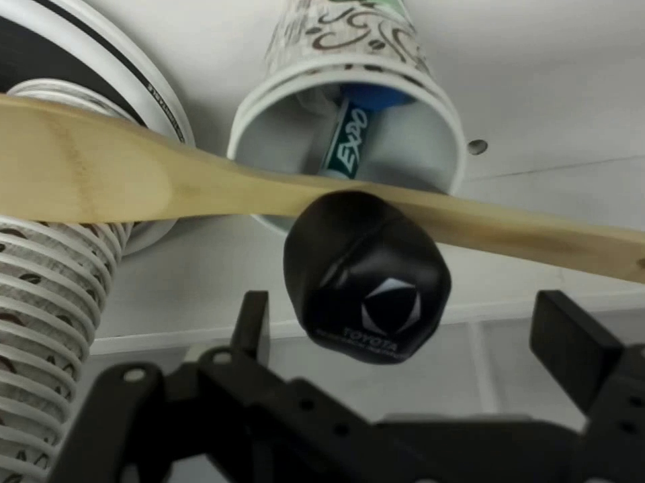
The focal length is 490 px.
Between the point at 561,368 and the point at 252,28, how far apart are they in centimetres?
21.6

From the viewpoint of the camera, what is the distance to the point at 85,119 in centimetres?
15.4

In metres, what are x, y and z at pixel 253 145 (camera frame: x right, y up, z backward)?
(-0.027, 0.038, -0.194)

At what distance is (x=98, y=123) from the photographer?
6.13 inches

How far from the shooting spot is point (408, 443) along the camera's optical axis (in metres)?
0.09

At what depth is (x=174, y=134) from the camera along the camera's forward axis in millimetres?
291

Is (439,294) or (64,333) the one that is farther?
(64,333)

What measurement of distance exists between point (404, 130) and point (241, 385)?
0.467 ft

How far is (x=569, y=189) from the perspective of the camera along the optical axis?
353 mm

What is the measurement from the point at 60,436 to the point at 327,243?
153mm

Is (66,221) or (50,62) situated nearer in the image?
(66,221)

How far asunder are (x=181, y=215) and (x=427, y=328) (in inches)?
3.97

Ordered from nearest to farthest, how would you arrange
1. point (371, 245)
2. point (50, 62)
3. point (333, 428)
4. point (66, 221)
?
point (333, 428) → point (371, 245) → point (66, 221) → point (50, 62)

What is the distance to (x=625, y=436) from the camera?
8.3cm

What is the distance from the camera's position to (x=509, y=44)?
0.26 m

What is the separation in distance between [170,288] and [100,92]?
25.4 centimetres

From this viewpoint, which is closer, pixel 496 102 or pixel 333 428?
pixel 333 428

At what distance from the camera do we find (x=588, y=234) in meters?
0.19

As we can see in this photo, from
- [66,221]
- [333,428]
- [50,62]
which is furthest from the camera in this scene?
[50,62]

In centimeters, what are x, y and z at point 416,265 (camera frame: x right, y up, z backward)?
(3.0, -0.8, -15.9)

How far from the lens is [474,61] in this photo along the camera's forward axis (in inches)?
10.72

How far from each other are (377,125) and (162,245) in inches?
10.48

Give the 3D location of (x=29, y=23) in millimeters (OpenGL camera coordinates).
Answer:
(-141, 105, -234)
